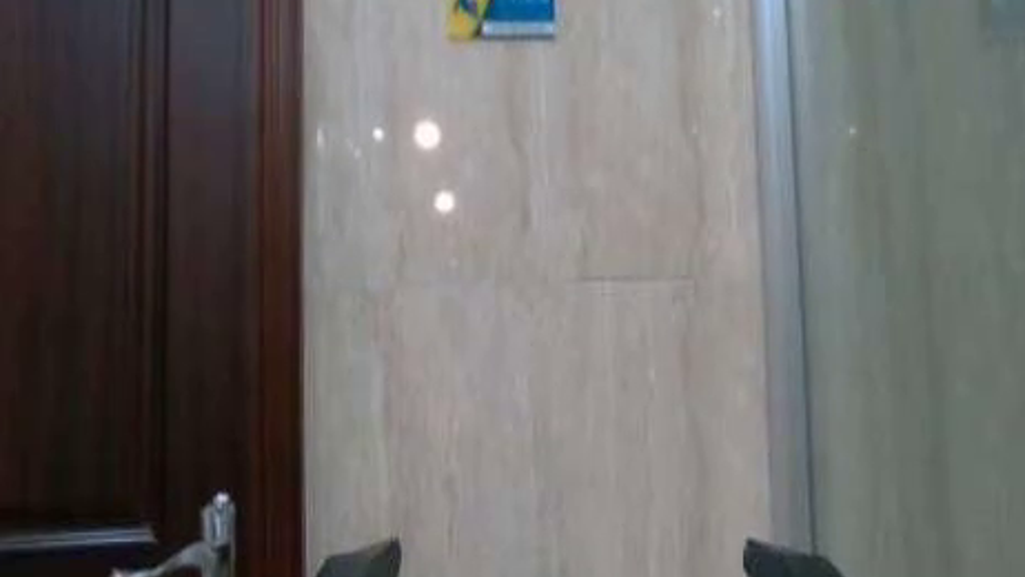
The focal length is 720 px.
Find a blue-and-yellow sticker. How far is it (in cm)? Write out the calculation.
Location: (493, 1)
Opposite edges: (447, 3), (553, 3)
Apparent size = 553 - 447 = 106 px
True size ≈ 12.0 cm
Depth = focal length × true size / apparent size = 720 × 12.0 / 106 = 81.5 cm
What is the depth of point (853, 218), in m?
0.711
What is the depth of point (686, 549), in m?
0.774
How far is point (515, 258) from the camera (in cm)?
78.5
